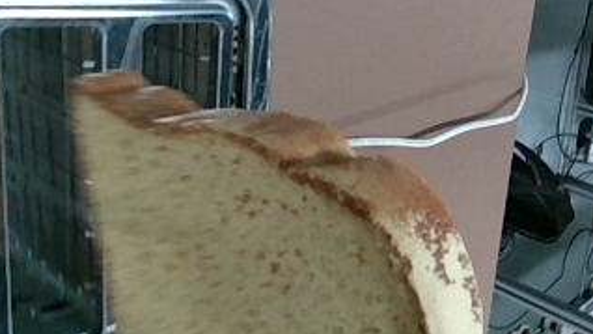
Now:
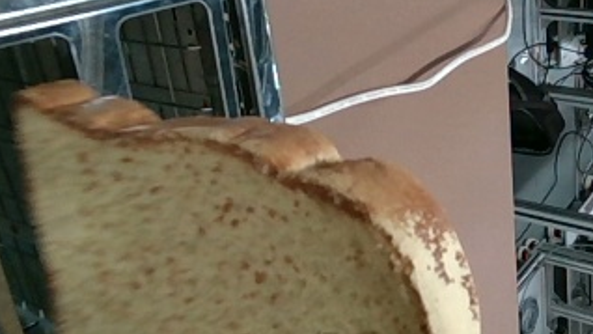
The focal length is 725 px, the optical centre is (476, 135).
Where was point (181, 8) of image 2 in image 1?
[201, 25]
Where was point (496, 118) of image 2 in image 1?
[493, 190]
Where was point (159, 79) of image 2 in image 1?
[174, 79]
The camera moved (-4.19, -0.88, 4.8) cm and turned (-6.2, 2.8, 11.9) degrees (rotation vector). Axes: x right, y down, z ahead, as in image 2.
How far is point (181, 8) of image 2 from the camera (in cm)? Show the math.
Same point in image 1: (201, 25)
Lens distortion: small
Corrected for the turn = (201, 25) rotated by (6.2, -2.8, -11.9) degrees = (128, 6)
Shift in x = 128 - 181 = -53 px
Pixels from centre = 128 - 476 = -348 px
Depth = (focal length · move right - pixels from centre · move ahead) / shift = (725 · (-4.19) - (-348) · 4.8) / (-53) = (-3037.75 - (-1670.4)) / (-53) = -1367.35 / (-53) = 25.8 cm
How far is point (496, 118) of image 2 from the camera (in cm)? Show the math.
Same point in image 1: (493, 190)
Lens distortion: small
Corrected for the turn = (493, 190) rotated by (6.2, -2.8, -11.9) degrees = (461, 111)
Shift in x = 461 - 496 = -35 px
Pixels from centre = 461 - 476 = -15 px
Depth = (focal length · move right - pixels from centre · move ahead) / shift = (725 · (-4.19) - (-15) · 4.8) / (-35) = (-3037.75 - (-72)) / (-35) = -2965.75 / (-35) = 84.7 cm
